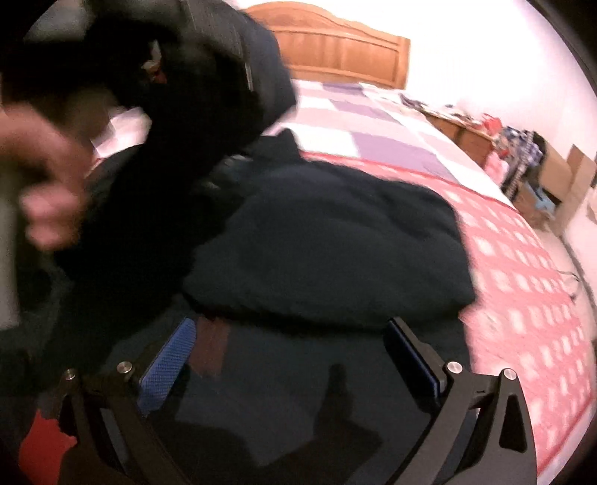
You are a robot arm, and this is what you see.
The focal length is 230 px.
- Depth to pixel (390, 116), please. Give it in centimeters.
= 92.4
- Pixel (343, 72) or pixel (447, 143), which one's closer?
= pixel (447, 143)
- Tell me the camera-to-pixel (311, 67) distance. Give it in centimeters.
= 136.1
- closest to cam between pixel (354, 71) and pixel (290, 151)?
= pixel (290, 151)
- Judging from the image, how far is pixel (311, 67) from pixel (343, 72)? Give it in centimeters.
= 26.0
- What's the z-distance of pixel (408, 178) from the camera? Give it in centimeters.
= 45.5
